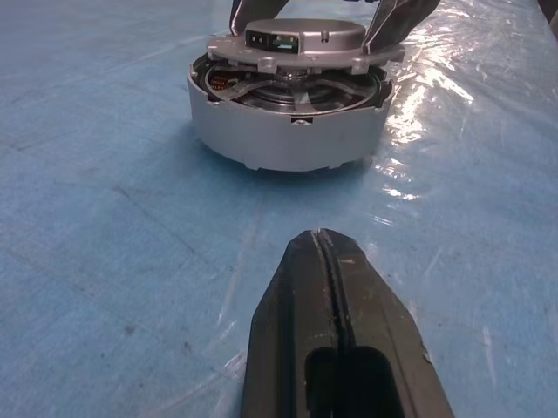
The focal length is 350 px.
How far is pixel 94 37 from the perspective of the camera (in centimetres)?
27.7

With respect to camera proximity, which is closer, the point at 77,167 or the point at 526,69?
the point at 77,167

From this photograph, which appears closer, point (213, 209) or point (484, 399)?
point (484, 399)

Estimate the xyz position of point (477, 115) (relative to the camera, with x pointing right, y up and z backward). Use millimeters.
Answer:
(127, 62, -220)

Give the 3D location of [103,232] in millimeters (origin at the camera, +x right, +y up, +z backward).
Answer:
(-63, -8, -123)

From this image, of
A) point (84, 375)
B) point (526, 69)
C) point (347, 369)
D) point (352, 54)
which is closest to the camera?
point (347, 369)

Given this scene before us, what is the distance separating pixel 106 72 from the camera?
0.227 m

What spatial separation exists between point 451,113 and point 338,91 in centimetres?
10.7

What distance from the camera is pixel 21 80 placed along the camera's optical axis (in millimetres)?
208

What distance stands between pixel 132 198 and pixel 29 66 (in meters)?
0.164

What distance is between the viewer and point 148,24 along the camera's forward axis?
316mm

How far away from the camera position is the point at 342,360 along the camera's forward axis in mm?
61

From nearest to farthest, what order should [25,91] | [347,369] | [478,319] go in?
[347,369] < [478,319] < [25,91]

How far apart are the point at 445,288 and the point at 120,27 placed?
1.087 ft

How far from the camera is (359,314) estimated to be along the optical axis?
6.4 centimetres

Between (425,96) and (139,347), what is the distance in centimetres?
23.0

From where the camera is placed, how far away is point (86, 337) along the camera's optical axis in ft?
0.311

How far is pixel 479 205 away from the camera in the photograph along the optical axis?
0.494 ft

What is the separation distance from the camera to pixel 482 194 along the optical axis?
0.156m

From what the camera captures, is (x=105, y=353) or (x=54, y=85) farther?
(x=54, y=85)

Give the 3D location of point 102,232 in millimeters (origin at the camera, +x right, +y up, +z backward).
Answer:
(-64, -8, -123)

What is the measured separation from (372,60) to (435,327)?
10.2 cm

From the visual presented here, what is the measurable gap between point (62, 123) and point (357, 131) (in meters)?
0.149
